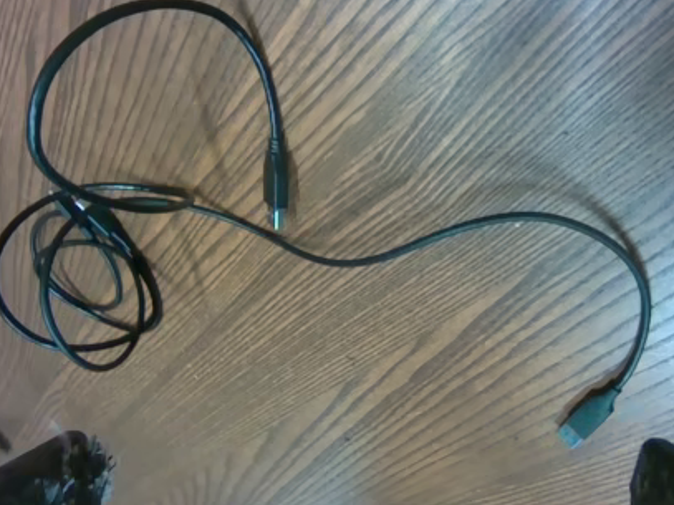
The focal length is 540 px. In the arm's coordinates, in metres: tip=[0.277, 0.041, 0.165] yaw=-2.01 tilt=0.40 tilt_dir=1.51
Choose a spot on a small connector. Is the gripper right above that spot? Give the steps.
Small connector: pixel (595, 409)
Where the gripper would land: (526, 144)
Offset right in the image: about 0.058 m
Offset up in the image: about -0.132 m
Image right, in the arm's axes = (cos(yaw), sin(yaw)) = (cos(-2.01), sin(-2.01)) = (-0.425, -0.905)
Image up, in the arm's axes = (-sin(yaw), cos(yaw)) = (0.905, -0.425)
Move = offset right * image right + offset up * image up = 0.058 * (-0.425, -0.905) + (-0.132) * (0.905, -0.425) = (-0.144, 0.004) m
New position = tip + move = (0.277, 0.041) + (-0.144, 0.004) = (0.133, 0.045) m
Length of the move = sqrt((-0.144)^2 + 0.004^2) = 0.144 m
Lined up (within 0.02 m)? 0.144 >= 0.02, so no
